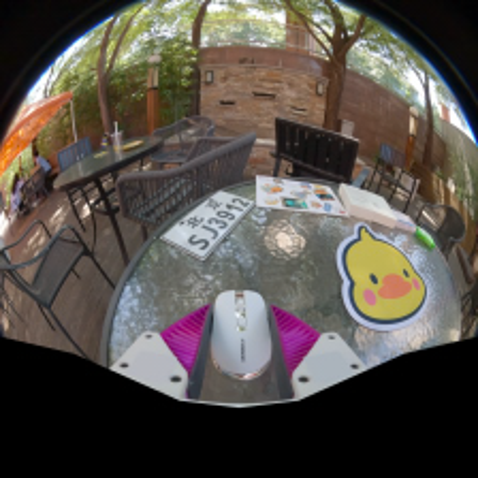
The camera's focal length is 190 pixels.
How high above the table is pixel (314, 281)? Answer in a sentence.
Its height is 0.0 centimeters.
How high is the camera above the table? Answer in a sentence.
It's 19.4 centimeters up.
